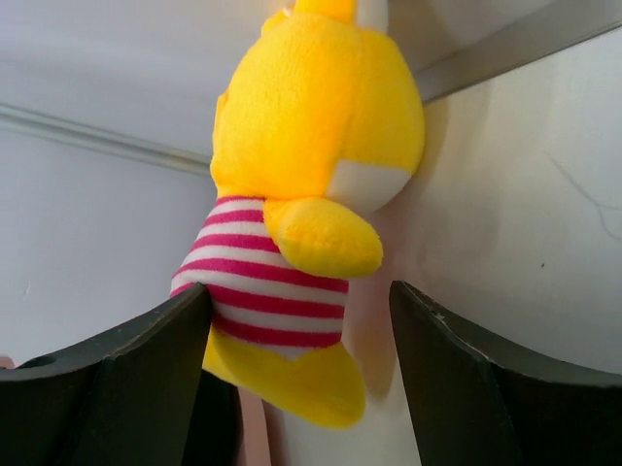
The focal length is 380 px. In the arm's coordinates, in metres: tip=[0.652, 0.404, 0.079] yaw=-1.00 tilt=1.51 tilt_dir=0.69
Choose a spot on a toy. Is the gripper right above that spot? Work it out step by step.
Toy: at (318, 126)
Going straight down, the gripper lands at: (301, 287)
Offset right in the picture ≈ 0.046 m
Offset up in the picture ≈ 0.037 m
Picture right, in the arm's axes = (cos(yaw), sin(yaw)) = (cos(-1.00), sin(-1.00)) = (0.540, -0.841)
Picture up, in the arm's axes = (-sin(yaw), cos(yaw)) = (0.841, 0.540)
Move = offset right · picture right + offset up · picture up = 0.046 · (0.540, -0.841) + 0.037 · (0.841, 0.540) = (0.056, -0.019) m
Target = tip + move = (0.652, 0.404) + (0.056, -0.019) = (0.708, 0.385) m
Distance to move = √(0.056² + (-0.019)²) = 0.059 m
Lined up (within 0.02 m)? 0.059 ≥ 0.02, so no
